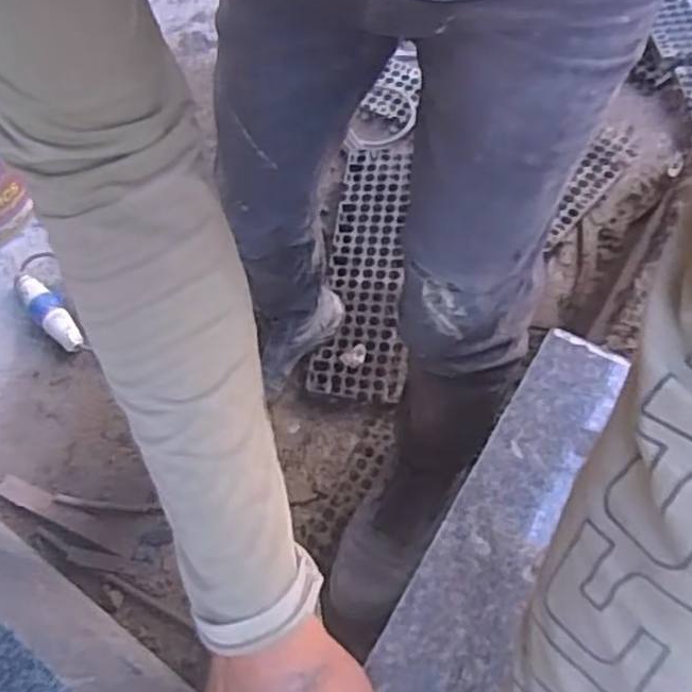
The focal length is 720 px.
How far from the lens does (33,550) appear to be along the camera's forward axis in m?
1.06

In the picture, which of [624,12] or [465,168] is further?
[465,168]

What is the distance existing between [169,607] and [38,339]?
1.744 ft

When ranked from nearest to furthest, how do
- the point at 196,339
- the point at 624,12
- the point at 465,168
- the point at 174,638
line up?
the point at 196,339, the point at 624,12, the point at 465,168, the point at 174,638

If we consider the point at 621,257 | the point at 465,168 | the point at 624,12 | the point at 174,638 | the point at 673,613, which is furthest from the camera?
the point at 621,257

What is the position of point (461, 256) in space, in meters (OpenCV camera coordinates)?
(0.092, -0.077, 0.627)

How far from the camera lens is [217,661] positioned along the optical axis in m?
0.36

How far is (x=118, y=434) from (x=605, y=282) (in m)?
0.88

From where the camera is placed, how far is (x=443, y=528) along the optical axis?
0.52m

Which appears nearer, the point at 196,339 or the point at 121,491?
the point at 196,339

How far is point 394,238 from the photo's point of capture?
1330 millimetres

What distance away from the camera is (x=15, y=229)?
4.431 ft

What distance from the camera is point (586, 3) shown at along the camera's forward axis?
0.51 m

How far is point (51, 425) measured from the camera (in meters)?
1.18

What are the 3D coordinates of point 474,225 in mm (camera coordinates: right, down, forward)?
(100, -101, 615)

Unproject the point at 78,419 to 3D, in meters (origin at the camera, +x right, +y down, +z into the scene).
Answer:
(-0.464, 0.126, 1.193)

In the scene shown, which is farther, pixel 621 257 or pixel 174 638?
pixel 621 257

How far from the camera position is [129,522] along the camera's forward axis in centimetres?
111.1

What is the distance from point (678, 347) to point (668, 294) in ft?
0.06

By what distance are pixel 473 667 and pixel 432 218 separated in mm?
336

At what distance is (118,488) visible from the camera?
1140mm

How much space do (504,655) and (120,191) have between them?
363mm

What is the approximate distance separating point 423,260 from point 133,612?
71.7 cm
